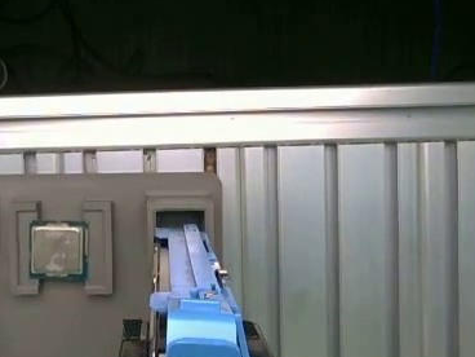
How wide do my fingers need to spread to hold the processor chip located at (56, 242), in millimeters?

Approximately 34 mm.

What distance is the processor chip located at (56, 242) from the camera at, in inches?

Approximately 12.6 in.

